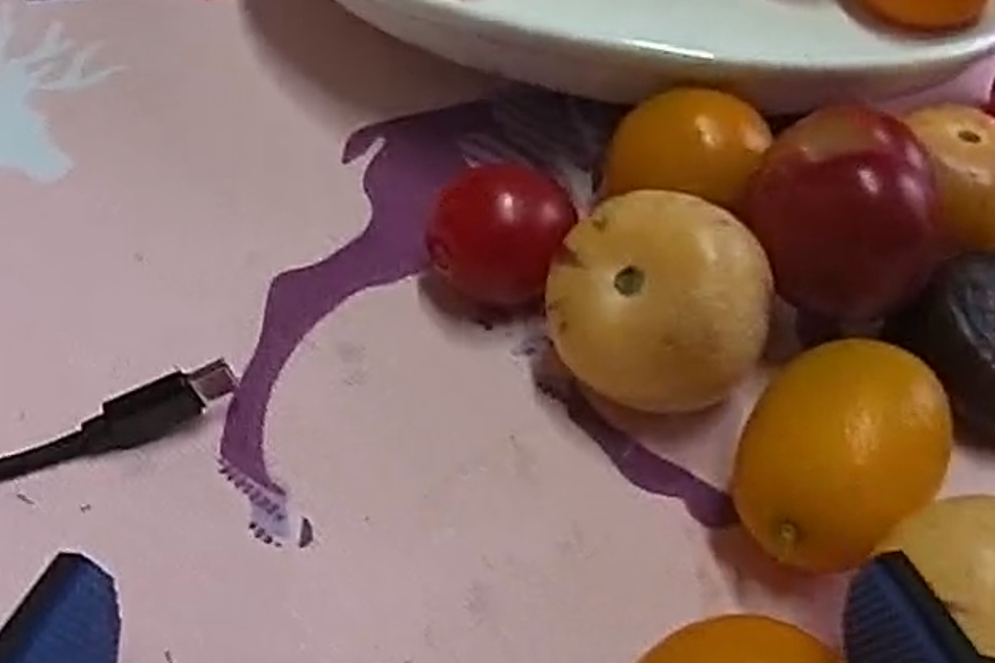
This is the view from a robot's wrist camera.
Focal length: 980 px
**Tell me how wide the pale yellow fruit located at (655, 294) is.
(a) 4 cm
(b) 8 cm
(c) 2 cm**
a

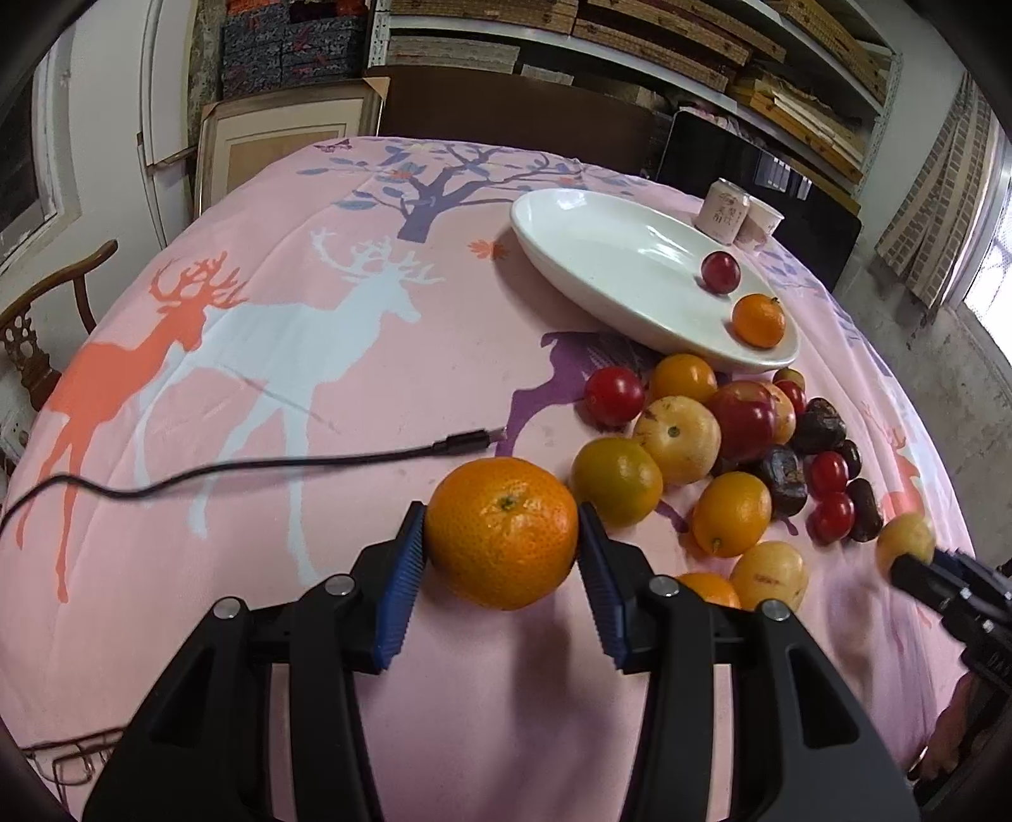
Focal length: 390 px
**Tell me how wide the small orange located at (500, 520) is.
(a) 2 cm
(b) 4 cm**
b

